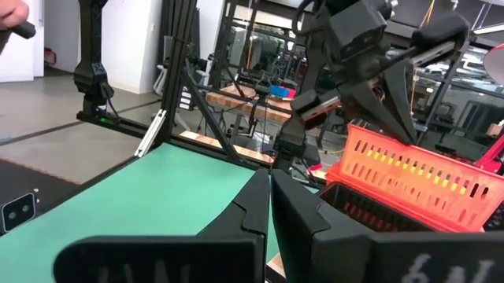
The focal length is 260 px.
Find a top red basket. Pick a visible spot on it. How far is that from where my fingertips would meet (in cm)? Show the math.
Where the fingertips would meet: pixel (275, 181), depth ~ 10.9 cm
Top red basket: pixel (442, 191), depth ~ 22.7 cm
Forward = object depth - fingertip depth = 22.7 - 10.9 = 11.8 cm
Right of the fingertips ~ 16.2 cm
Down from the fingertips ~ 2.9 cm
Straight-line distance = sqrt(forward**2 + right**2 + down**2) = sqrt(11.8**2 + 16.2**2 + 2.9**2) = 20.3 cm
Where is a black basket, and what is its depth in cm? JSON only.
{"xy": [370, 212], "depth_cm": 25.5}
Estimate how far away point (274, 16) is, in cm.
379.2
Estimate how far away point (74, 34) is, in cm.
400.2
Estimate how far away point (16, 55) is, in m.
3.416
